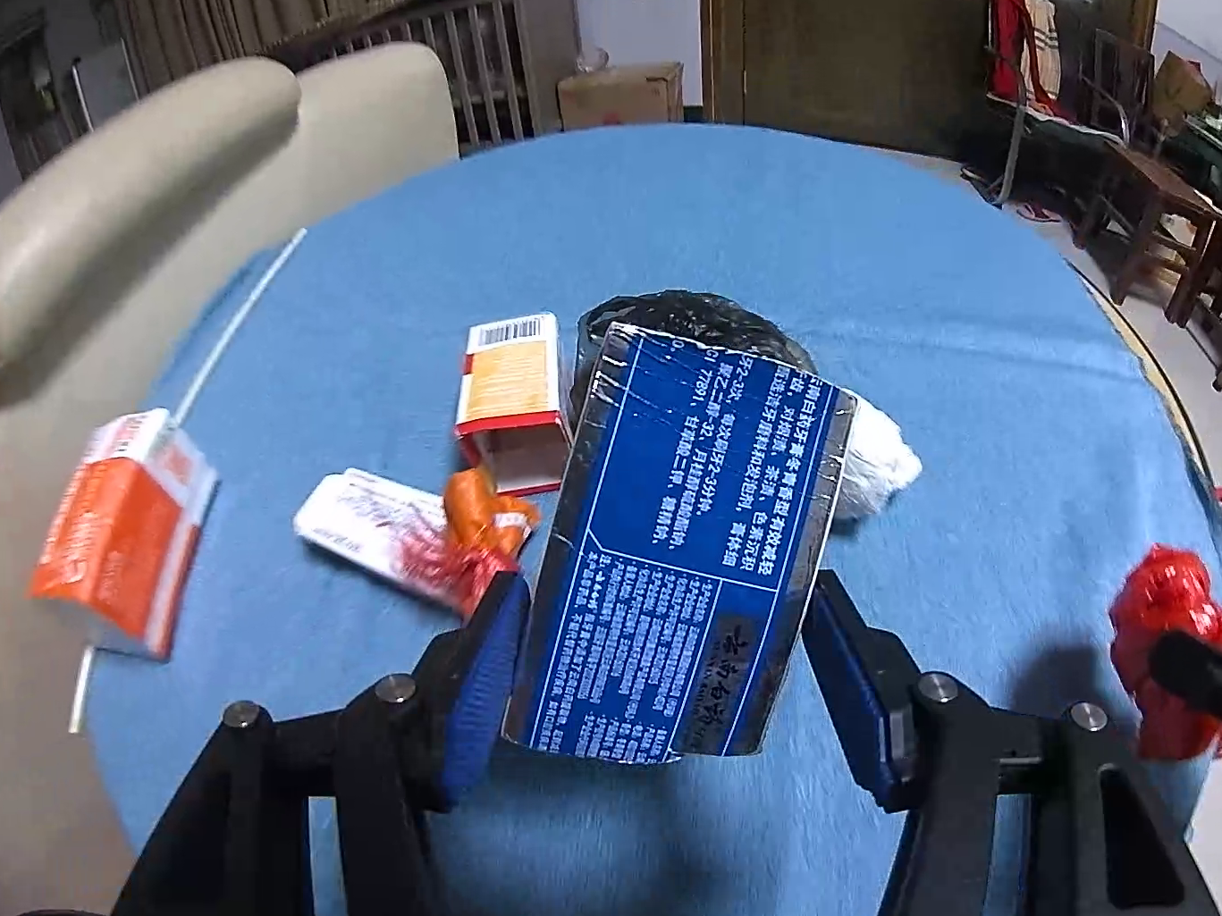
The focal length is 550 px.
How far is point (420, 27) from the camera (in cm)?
144.1
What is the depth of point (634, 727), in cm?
9.9
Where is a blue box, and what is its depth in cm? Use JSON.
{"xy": [707, 458], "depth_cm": 10.2}
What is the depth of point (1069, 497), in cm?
23.2
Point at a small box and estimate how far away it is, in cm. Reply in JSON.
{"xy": [514, 426], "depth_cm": 22.5}
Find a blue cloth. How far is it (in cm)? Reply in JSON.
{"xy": [697, 874], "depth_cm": 14.5}
